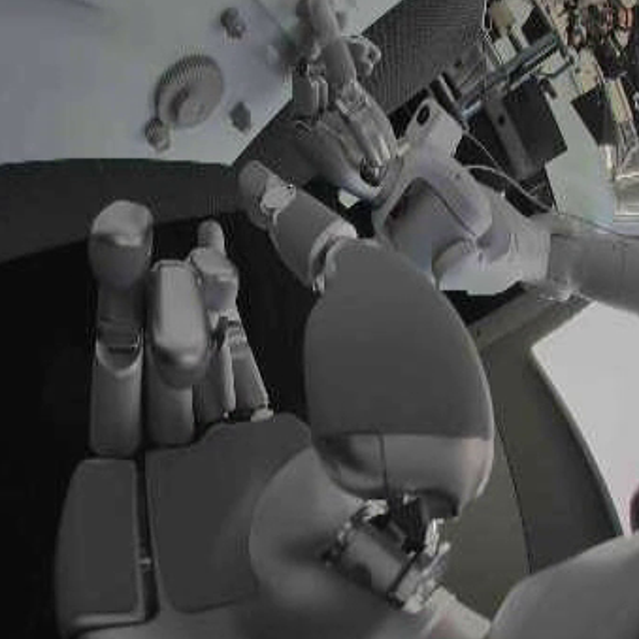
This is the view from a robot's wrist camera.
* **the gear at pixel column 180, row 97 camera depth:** 13.8 cm
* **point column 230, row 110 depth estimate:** 21.7 cm
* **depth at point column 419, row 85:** 48.3 cm
